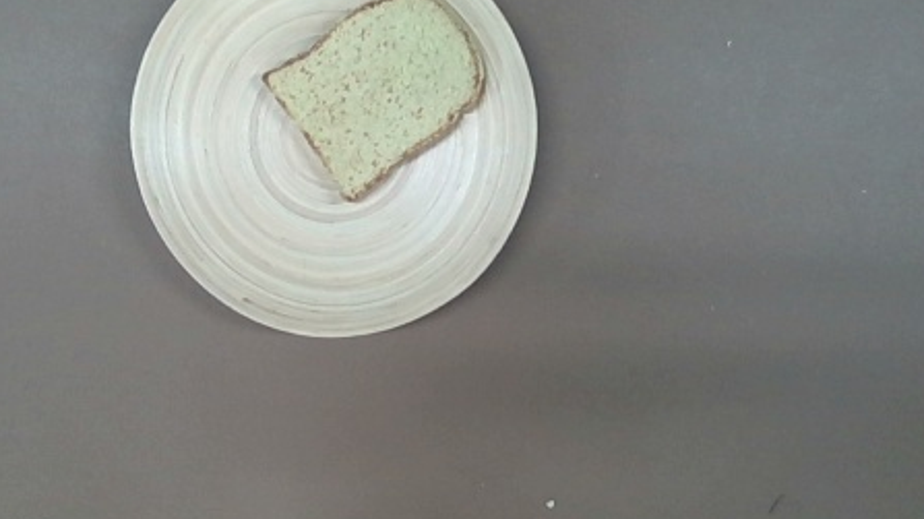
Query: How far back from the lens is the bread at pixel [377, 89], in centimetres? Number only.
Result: 59.1
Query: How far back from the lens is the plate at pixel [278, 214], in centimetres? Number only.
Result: 62.8
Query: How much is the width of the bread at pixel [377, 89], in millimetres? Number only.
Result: 144
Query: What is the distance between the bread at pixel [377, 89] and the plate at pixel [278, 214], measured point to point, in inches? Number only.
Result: 4.8
